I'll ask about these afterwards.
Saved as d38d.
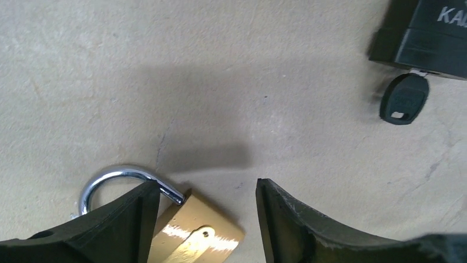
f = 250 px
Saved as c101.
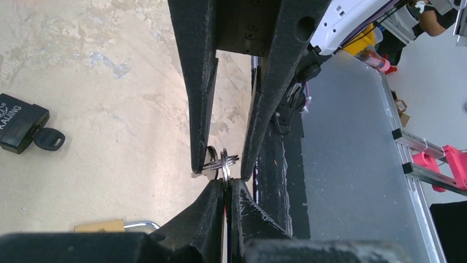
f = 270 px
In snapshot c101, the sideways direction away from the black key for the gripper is right.
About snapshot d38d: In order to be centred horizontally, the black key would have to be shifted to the left.
